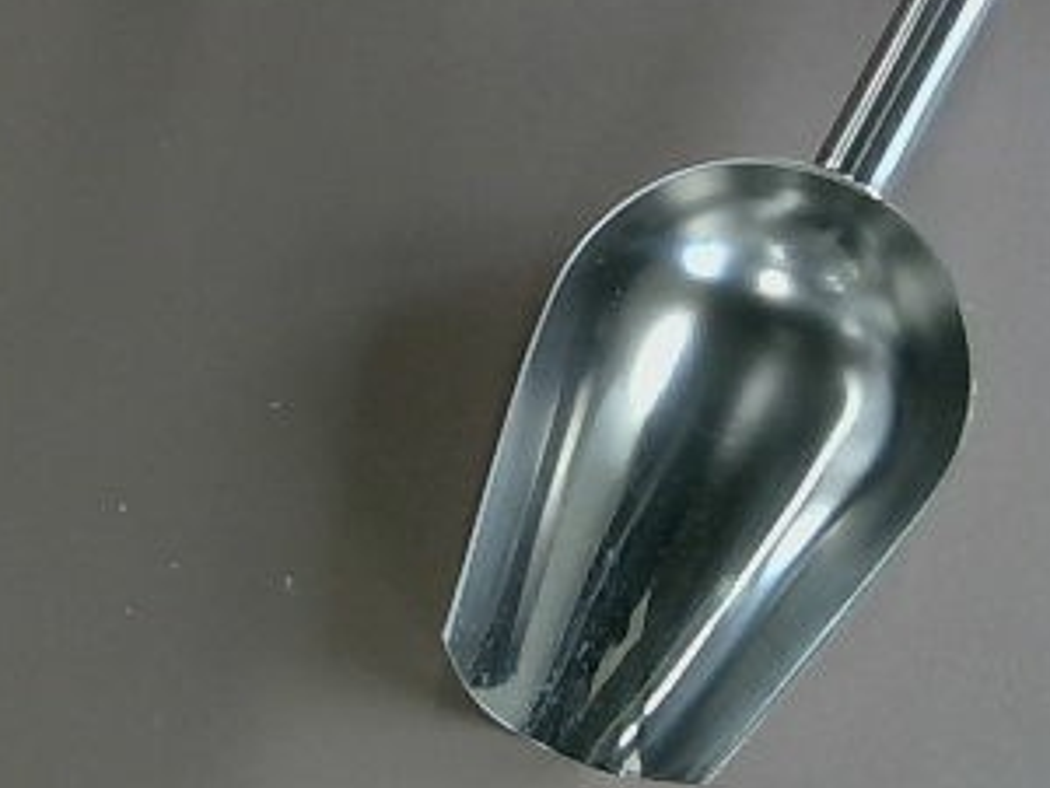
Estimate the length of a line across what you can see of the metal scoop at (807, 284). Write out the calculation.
Actual size: about 8.3 cm
Edges: (658, 184), (968, 394)
Size in the image = sqrt((968 - 658)^2 + (394 - 184)^2) = 374 px
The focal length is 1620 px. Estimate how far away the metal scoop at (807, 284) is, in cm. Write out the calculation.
Distance from the camera = focal length * actual size / size in the image = 1620 * 8.3 / 374 = 36.0 cm
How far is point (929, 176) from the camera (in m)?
0.406
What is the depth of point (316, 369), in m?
0.394
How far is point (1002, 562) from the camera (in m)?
0.396
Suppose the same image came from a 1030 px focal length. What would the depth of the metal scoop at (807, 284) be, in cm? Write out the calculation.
Distance from the camera = focal length * actual size / size in the image = 1030 * 8.3 / 374 = 22.9 cm
